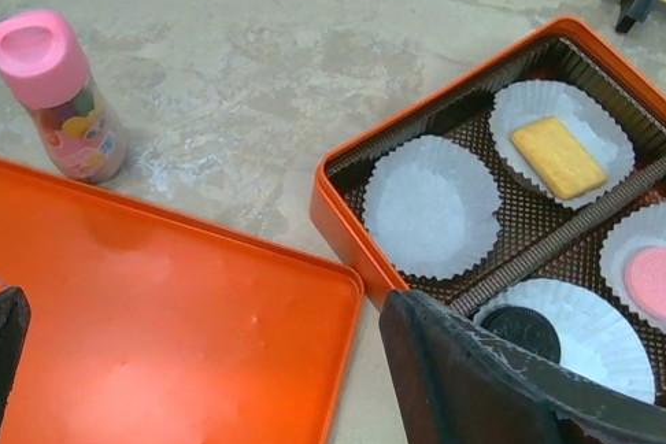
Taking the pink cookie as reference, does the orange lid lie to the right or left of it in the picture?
left
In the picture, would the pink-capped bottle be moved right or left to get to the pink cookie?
right
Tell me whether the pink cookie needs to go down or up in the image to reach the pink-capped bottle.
up
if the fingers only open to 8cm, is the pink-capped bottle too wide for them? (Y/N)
N
